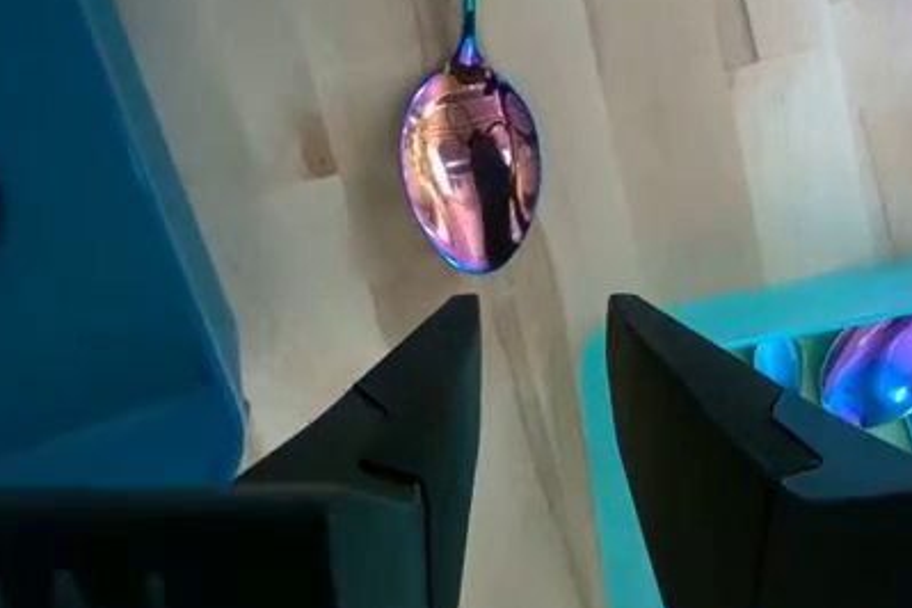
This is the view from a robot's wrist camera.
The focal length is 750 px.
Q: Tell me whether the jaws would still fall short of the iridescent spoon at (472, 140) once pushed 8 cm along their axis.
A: Yes
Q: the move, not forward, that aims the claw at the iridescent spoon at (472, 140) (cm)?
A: 1.6 cm left, 0.0 cm up
